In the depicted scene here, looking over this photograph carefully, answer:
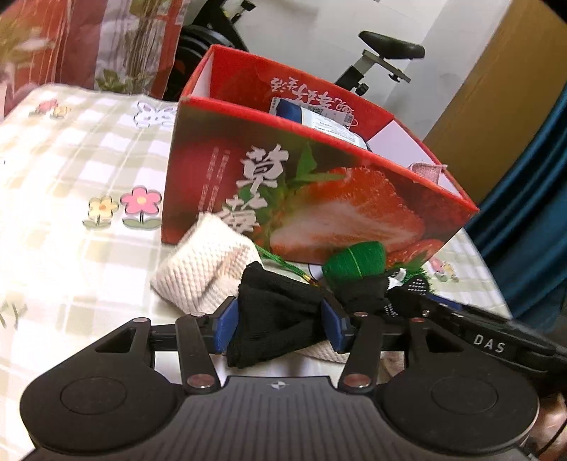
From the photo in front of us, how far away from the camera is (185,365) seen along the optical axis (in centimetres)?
6.6

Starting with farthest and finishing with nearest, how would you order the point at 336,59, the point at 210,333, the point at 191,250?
the point at 336,59 > the point at 191,250 > the point at 210,333

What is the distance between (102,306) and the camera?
15.5 centimetres

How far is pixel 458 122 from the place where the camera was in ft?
1.860

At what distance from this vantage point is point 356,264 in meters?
0.213

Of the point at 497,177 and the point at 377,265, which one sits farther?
the point at 497,177

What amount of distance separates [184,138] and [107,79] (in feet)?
2.009

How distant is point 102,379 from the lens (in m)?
0.051

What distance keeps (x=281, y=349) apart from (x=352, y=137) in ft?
0.841

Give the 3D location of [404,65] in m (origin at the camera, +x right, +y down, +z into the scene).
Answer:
(0.585, -0.821, 0.939)

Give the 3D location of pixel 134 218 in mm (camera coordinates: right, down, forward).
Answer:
(-131, -19, 213)

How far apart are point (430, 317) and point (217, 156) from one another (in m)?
0.181

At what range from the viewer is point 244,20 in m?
0.880

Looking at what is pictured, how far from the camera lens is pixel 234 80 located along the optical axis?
304mm

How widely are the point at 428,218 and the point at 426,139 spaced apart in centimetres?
61.8

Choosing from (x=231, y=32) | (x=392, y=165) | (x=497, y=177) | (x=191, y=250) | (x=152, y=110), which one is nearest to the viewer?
(x=191, y=250)

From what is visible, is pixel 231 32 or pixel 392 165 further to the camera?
pixel 231 32

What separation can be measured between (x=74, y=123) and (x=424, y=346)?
0.425m

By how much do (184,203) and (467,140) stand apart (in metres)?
0.790

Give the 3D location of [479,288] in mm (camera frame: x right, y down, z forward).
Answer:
(368, 89, 379)

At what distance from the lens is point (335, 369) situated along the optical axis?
0.196 m

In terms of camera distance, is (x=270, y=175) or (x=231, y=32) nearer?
(x=270, y=175)

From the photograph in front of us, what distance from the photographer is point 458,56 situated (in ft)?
1.965
